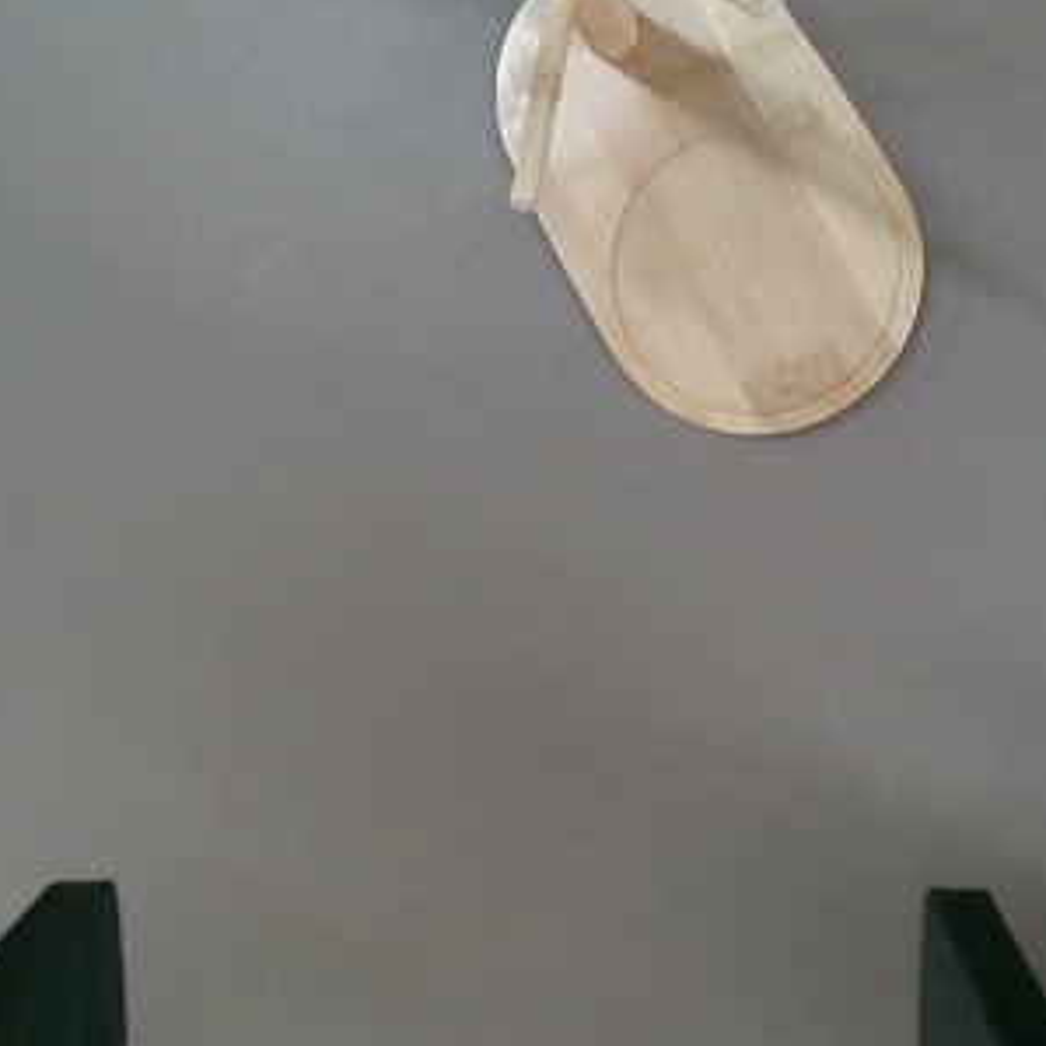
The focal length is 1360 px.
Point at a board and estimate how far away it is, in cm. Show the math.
Pixel: (729, 225)
Edge pixels: (631, 54), (839, 411)
Size in the image = sqrt((839 - 631)^2 + (411 - 54)^2) = 413 px
True size: about 17.1 cm
Depth = focal length * true size / size in the image = 1360 * 17.1 / 413 = 56.3 cm
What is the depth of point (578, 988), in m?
0.607
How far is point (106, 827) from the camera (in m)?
0.628
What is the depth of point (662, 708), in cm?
59.2
